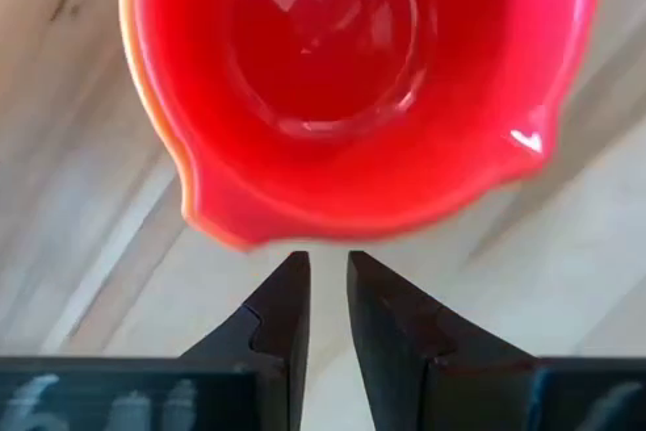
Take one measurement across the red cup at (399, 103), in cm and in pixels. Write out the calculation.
True size ≈ 7.7 cm
Edges: (145, 103), (561, 103)
Size in the image = 561 - 145 = 416 px
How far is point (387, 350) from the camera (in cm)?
7.5
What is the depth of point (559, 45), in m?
0.08
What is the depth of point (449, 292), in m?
0.16
